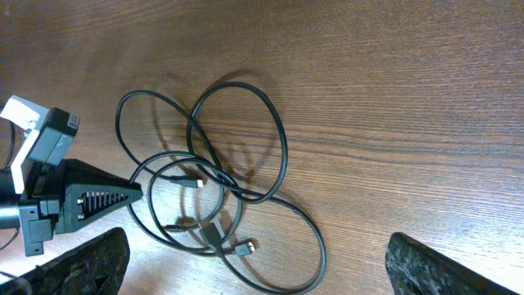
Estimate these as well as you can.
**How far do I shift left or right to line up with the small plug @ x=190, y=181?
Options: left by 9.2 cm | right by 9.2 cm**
left by 9.2 cm

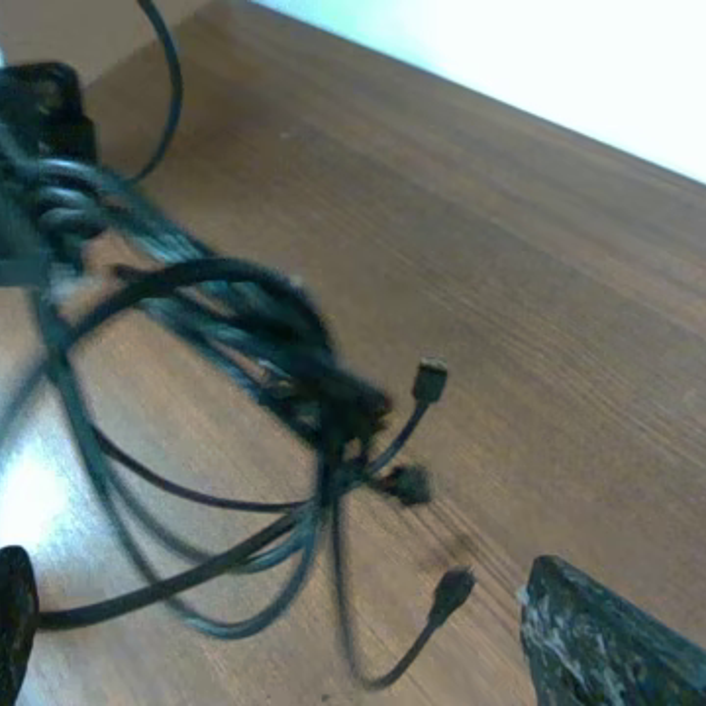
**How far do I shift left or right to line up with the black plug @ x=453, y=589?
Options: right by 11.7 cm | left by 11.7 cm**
right by 11.7 cm

